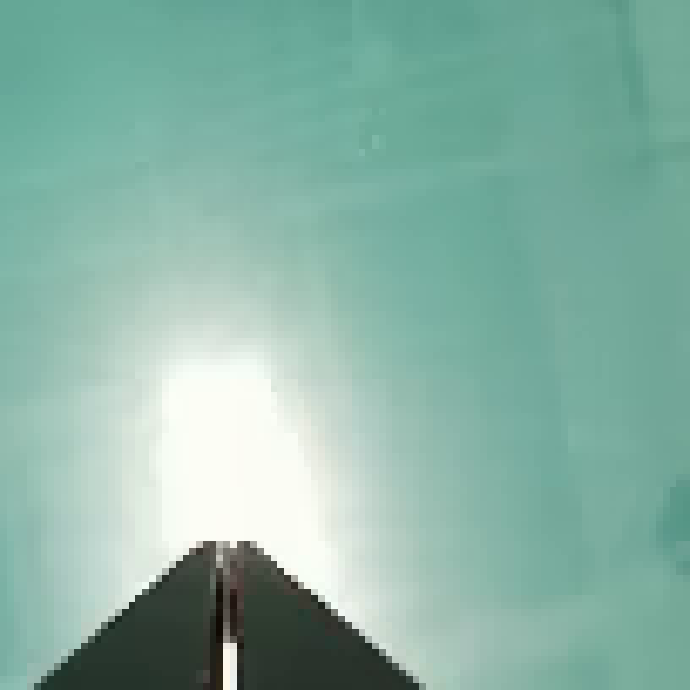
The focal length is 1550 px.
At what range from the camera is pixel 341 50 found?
1.433 feet

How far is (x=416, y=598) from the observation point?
426 millimetres

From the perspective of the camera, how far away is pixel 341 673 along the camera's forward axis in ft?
0.428

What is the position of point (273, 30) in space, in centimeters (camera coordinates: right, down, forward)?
(-2.0, -9.0, 44.2)

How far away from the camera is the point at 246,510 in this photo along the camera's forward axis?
44.0 centimetres

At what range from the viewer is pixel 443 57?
1.407 ft

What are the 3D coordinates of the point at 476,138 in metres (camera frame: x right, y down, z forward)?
(0.035, -0.056, 0.426)

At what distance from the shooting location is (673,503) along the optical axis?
1.343ft

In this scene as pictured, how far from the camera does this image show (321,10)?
0.439m

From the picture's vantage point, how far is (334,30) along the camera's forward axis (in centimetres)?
43.8

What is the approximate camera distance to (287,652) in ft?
0.441

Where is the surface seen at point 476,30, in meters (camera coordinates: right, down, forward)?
(0.035, -0.085, 0.427)
